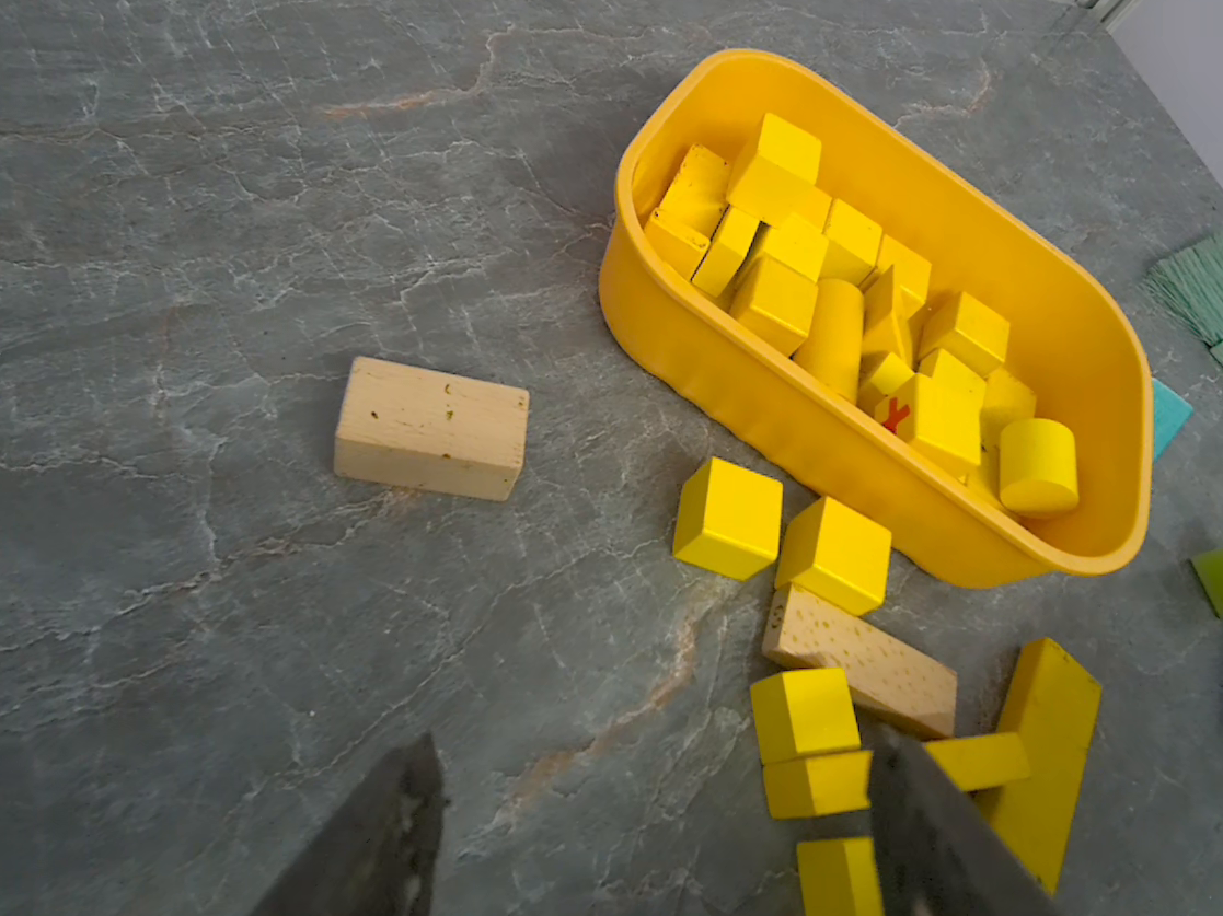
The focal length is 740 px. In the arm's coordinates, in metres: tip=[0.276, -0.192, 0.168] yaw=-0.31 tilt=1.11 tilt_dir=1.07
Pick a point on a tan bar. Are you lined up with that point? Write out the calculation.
Tan bar: at (855, 661)
Going straight down, the gripper lands at: (445, 855)
Offset right in the image ≈ 0.139 m
Offset up in the image ≈ 0.058 m
Image right, in the arm's axes = (cos(yaw), sin(yaw)) = (cos(-0.31), sin(-0.31)) = (0.952, -0.305)
Image up, in the arm's axes = (-sin(yaw), cos(yaw)) = (0.305, 0.952)
Move = offset right × image right + offset up × image up = 0.139 × (0.952, -0.305) + 0.058 × (0.305, 0.952) = (0.150, 0.013) m
New position = tip + move = (0.276, -0.192) + (0.150, 0.013) = (0.426, -0.179) m
Distance to move = √(0.150² + 0.013²) = 0.151 m
Lined up (within 0.02 m)? 0.151 ≥ 0.02, so no
